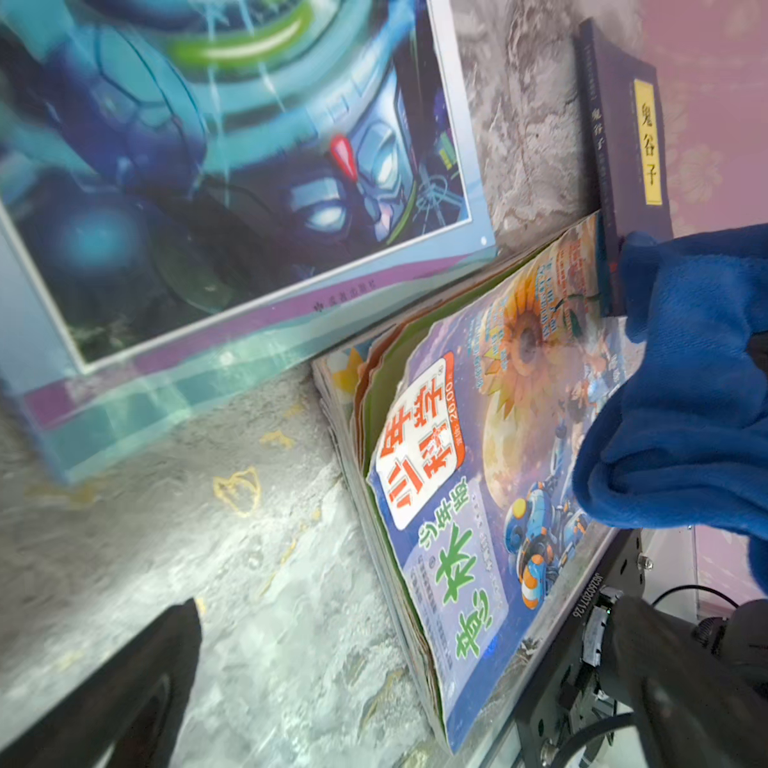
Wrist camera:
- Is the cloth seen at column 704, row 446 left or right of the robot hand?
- right
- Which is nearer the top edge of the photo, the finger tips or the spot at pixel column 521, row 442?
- the spot at pixel column 521, row 442
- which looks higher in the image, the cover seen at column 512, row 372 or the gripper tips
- the cover seen at column 512, row 372
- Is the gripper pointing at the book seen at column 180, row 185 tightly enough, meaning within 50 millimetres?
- no
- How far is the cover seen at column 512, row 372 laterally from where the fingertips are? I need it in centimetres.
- 5.5 centimetres right
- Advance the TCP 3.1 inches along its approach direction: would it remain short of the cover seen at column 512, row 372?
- yes
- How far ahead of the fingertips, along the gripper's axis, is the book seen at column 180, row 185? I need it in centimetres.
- roughly 6.4 centimetres
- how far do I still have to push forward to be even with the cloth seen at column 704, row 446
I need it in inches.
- roughly 3.1 inches
